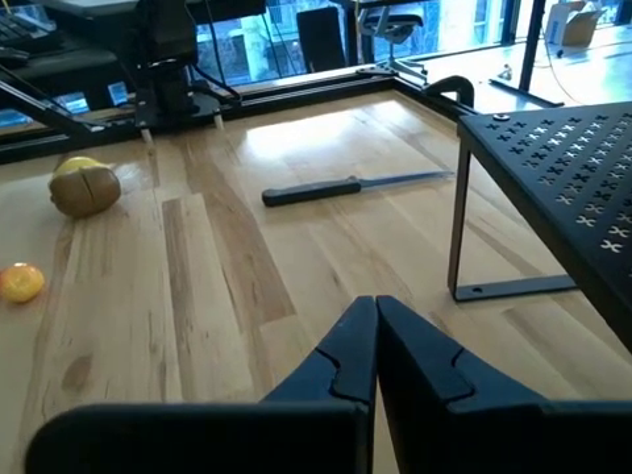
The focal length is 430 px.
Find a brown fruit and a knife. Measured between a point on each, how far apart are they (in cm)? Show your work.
Brown fruit: at (84, 188), depth: about 44.3 cm
Knife: at (321, 190), depth: about 45.7 cm
Difference in the image plane: about 24.8 cm
Depth difference = 45.7 - 44.3 = 1.4 cm
Distance = sqrt(difference in the image plane^2 + depth difference^2) = sqrt(24.8^2 + 1.4^2) = 24.8 cm
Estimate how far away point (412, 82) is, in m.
0.730
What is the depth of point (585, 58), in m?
3.932
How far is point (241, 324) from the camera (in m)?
0.316
